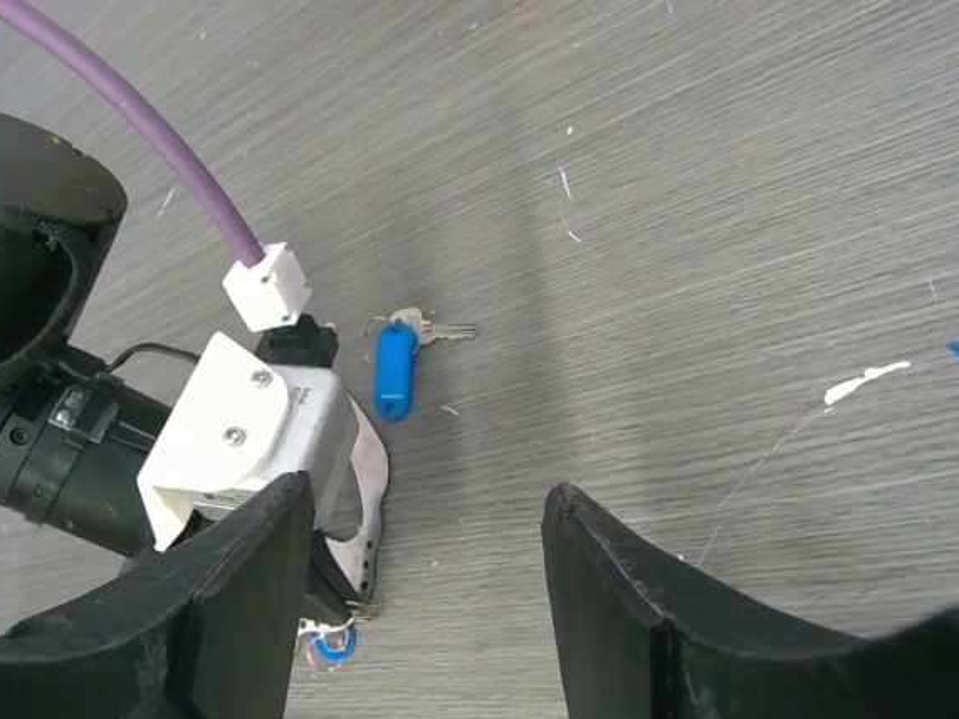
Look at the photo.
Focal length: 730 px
how much left or right till im lined up with the blue key at (397, 336)
Answer: left: 1.7 cm
How far should I advance the hand so its fingertips are level with the blue key at (397, 336)?
Answer: 17.6 cm
